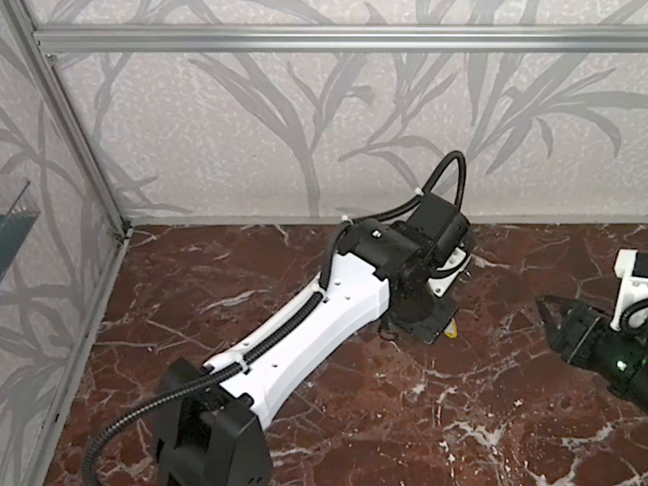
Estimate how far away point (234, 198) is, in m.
1.234
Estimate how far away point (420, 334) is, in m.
0.773
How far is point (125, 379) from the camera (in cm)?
102.0
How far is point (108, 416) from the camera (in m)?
0.975
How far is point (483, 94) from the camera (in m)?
1.072
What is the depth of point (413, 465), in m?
0.926
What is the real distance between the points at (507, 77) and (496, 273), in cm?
34.5
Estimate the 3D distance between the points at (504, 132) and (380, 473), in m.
0.629
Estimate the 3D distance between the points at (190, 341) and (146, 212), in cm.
33.9
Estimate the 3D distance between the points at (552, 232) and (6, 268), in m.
0.913
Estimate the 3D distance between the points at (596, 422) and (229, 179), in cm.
78.4
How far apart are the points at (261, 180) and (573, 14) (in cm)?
62.0
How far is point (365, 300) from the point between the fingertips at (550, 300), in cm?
28.6
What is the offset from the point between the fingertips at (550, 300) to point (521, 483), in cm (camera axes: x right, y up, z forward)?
-0.7, -27.0, 14.0
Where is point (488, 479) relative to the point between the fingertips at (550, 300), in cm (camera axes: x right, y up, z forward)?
-5.5, -26.4, 14.1
